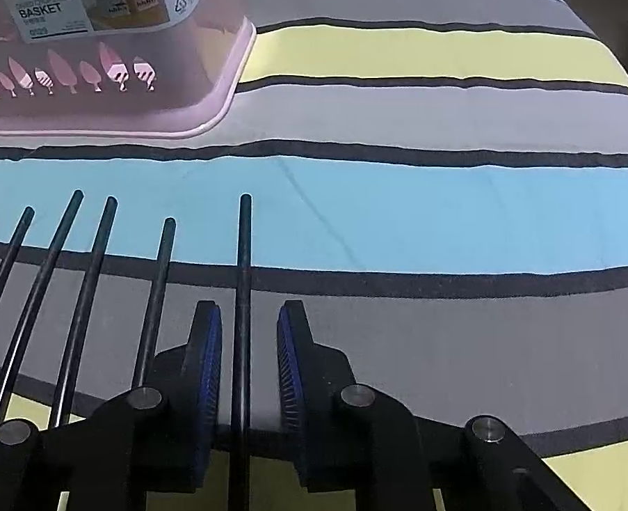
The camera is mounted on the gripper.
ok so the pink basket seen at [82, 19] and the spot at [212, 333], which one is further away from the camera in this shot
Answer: I think the pink basket seen at [82, 19].
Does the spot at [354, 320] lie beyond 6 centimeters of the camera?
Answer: Yep.
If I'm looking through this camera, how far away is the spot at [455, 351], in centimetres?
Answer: Roughly 12.2 centimeters from the viewpoint.
